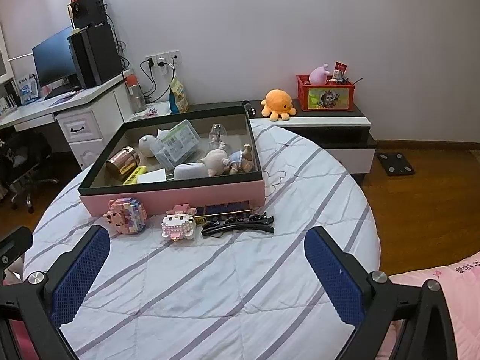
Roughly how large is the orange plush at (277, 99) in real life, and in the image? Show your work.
True size ~ 14.6 cm
Edges: (277, 89), (279, 117)
Apparent size = sqrt((279 - 277)**2 + (117 - 89)**2) = 28 px
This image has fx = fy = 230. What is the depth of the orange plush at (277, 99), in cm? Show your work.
Depth = focal length * true size / apparent size = 230 * 14.6 / 28 = 119.9 cm
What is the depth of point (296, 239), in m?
0.255
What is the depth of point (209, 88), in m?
1.477
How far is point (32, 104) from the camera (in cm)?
155.9
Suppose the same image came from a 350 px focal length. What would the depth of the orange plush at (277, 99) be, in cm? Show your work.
Depth = focal length * true size / apparent size = 350 * 14.6 / 28 = 182.5 cm
